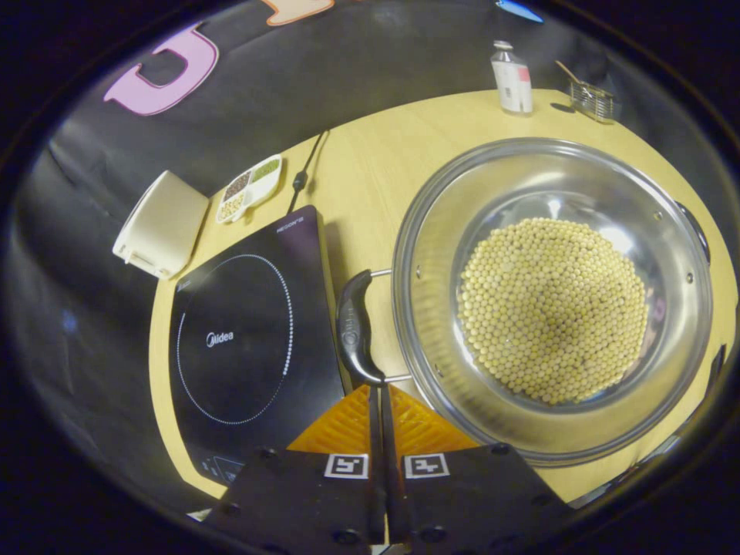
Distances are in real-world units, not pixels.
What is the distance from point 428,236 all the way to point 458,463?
15.7cm

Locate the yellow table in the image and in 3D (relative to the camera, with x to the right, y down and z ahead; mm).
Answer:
[377,177], at (9, -151, 306)

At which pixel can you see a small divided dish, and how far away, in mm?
[250,187], 396 mm

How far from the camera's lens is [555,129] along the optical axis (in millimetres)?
241

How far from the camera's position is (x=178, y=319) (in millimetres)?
254

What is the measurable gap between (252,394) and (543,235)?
31.0 cm

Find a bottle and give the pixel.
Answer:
[512,69]

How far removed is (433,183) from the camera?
6.89 inches

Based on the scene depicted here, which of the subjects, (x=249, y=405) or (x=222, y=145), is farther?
(x=222, y=145)

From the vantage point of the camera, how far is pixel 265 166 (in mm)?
413

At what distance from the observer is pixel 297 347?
0.594 ft

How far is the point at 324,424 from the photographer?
94 mm

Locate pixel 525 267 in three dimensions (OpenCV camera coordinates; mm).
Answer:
(134, -10, 184)

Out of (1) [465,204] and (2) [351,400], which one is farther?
(1) [465,204]

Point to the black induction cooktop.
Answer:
[246, 324]

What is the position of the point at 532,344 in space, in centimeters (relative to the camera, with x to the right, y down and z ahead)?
(12.7, 5.9, 15.7)

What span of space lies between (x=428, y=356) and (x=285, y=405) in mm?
123

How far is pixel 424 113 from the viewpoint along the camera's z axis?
0.354 m

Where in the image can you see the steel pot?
(662, 231)

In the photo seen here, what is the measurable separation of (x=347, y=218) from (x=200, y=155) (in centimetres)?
41.7

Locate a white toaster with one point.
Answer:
[161,223]

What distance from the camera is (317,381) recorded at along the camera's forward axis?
164 mm

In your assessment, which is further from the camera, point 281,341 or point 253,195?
point 253,195
